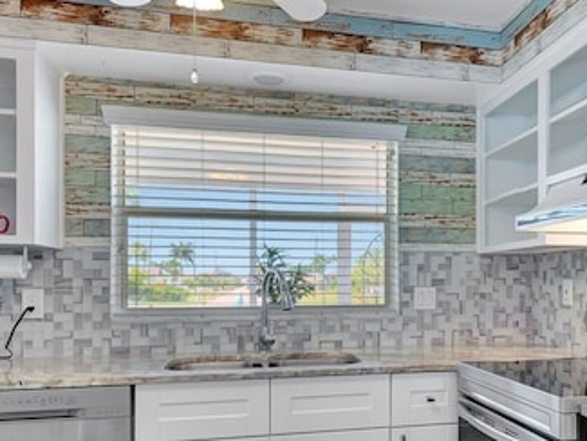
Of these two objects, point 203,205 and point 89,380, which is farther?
point 203,205

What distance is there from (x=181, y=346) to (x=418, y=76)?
1647 mm

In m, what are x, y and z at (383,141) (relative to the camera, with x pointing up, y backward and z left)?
(0.40, -3.03, -0.47)

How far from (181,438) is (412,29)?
6.52 feet

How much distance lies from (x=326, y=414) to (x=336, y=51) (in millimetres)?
1540

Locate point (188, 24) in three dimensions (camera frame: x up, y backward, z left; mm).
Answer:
(782, -2591, 400)

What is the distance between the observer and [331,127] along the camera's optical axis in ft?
9.76

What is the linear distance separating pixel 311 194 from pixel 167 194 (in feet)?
2.21

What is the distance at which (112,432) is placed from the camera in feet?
7.13

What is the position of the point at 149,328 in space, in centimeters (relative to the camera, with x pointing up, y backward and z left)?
(-50, -282, 64)

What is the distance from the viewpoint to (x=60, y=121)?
2894 millimetres

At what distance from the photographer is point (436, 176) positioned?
121 inches

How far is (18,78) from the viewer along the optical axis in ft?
8.53

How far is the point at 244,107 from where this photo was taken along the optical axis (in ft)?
9.85

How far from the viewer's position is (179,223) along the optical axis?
2.92m

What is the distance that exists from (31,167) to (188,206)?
0.66 m

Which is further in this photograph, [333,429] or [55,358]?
[55,358]

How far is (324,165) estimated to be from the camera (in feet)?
9.87

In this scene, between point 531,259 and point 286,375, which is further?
point 531,259

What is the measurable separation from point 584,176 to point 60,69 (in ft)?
7.30

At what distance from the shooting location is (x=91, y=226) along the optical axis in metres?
2.88
